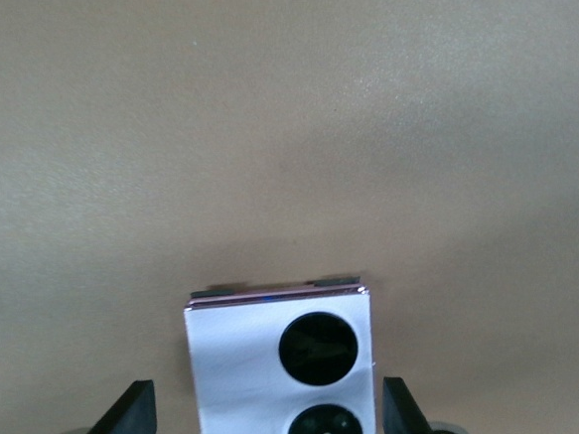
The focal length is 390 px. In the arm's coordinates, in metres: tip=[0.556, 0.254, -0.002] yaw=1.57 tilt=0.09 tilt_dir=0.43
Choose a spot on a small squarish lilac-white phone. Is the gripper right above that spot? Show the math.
Small squarish lilac-white phone: pixel (272, 380)
Where the gripper would land: (270, 386)
Gap right in the image ≈ 0.001 m
Gap up in the image ≈ 0.005 m
Image right, in the arm's axes = (cos(yaw), sin(yaw)) = (cos(1.57), sin(1.57)) = (0.001, 1.000)
Image up, in the arm's axes = (-sin(yaw), cos(yaw)) = (-1.000, 0.001)
Move = gap right · image right + gap up · image up = 0.001 · (0.001, 1.000) + 0.005 · (-1.000, 0.001) = (-0.005, 0.001) m
New position = tip + move = (0.556, 0.254) + (-0.005, 0.001) = (0.551, 0.255) m
Length of the move = √((-0.005)² + 0.001²) = 0.005 m
Lined up (within 0.02 m)? 0.005 < 0.02, so yes
